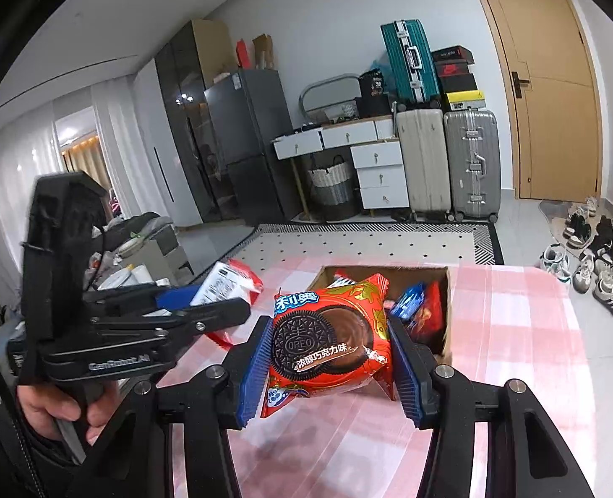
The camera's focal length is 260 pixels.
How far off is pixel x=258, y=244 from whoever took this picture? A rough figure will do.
About 239 centimeters.
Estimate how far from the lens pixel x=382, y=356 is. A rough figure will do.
About 9 centimeters.
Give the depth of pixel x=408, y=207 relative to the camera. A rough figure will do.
About 200 centimeters.
